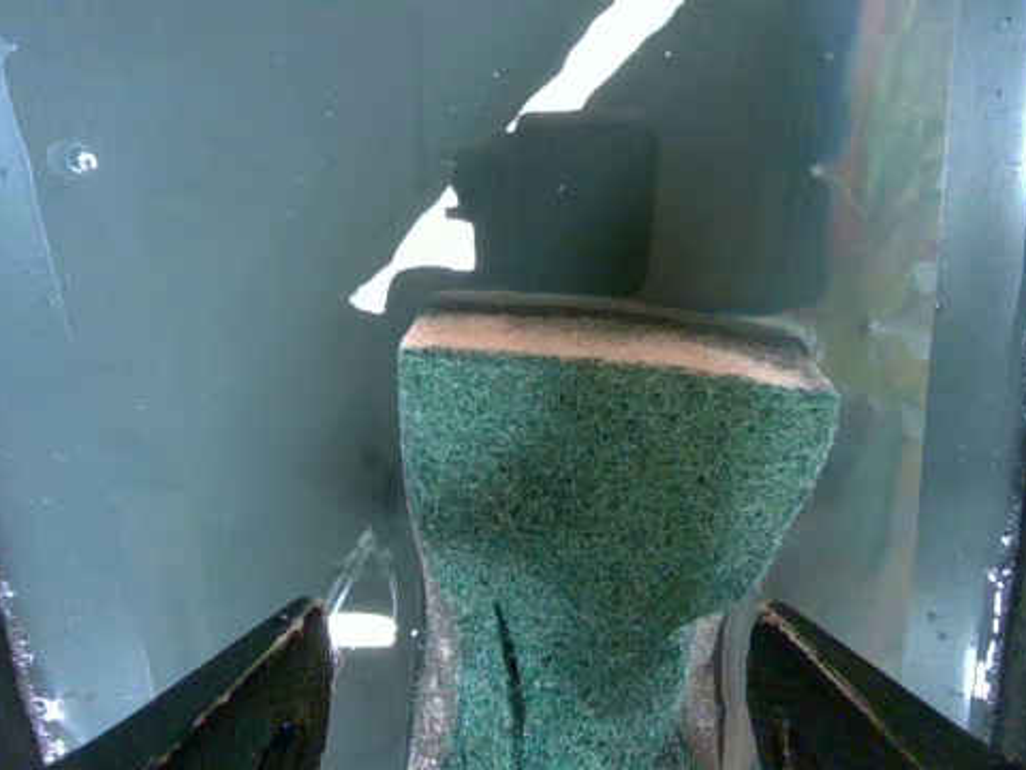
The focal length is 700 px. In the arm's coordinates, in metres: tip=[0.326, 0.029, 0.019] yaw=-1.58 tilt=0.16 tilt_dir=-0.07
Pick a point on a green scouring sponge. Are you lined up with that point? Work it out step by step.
Green scouring sponge: pixel (605, 514)
Where the gripper would land: (535, 637)
Error right in the picture ≈ 0.009 m
Error up in the picture ≈ 0.021 m
Picture right, in the arm's axes = (cos(yaw), sin(yaw)) = (cos(-1.58), sin(-1.58)) = (-0.009, -1.000)
Picture up, in the arm's axes = (-sin(yaw), cos(yaw)) = (1.000, -0.009)
Move = error right × picture right + error up × picture up = 0.009 × (-0.009, -1.000) + 0.021 × (1.000, -0.009) = (0.021, -0.009) m
Goal = tip + move = (0.326, 0.029) + (0.021, -0.009) = (0.347, 0.020) m
Distance to move = √(0.021² + (-0.009)²) = 0.023 m
Lined up (within 0.02 m)? 0.023 ≥ 0.02, so no
